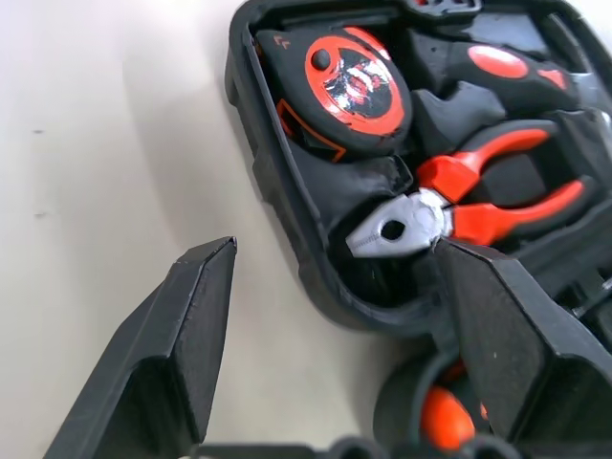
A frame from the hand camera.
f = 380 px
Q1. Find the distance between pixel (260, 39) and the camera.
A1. Measured from the camera, pixel (260, 39) is 14.4 centimetres away.

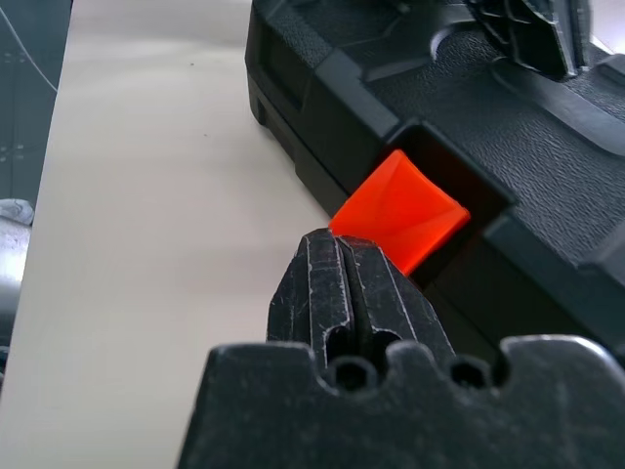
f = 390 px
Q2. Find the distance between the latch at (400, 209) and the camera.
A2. Measured from the camera, the latch at (400, 209) is 10.8 centimetres away.

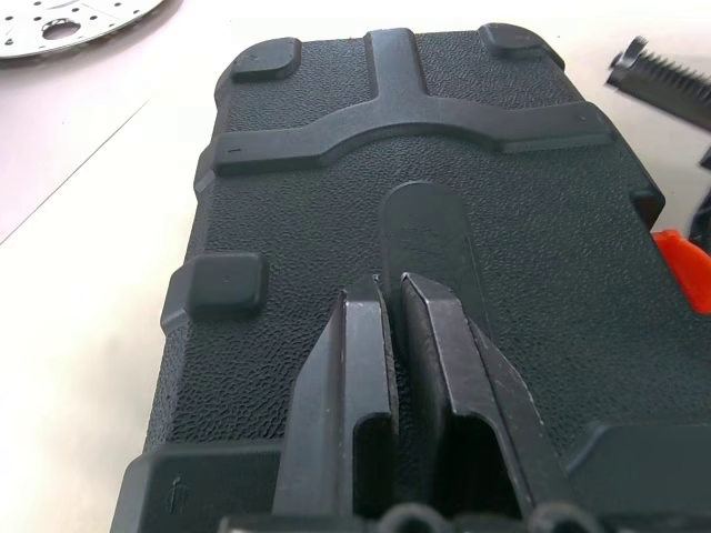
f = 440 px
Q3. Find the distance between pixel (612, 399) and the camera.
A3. Measured from the camera, pixel (612, 399) is 8.8 centimetres away.

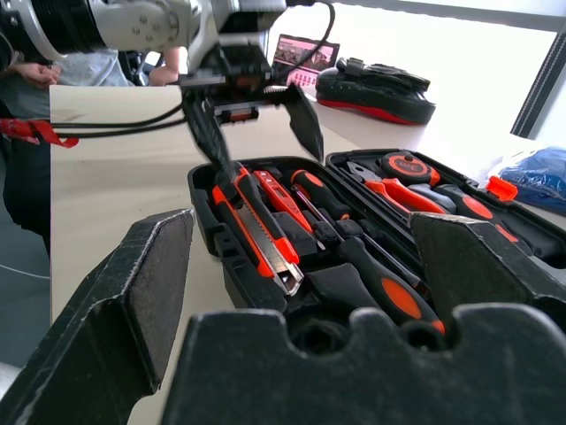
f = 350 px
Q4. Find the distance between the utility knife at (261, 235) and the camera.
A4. Measured from the camera, the utility knife at (261, 235) is 24.3 centimetres away.

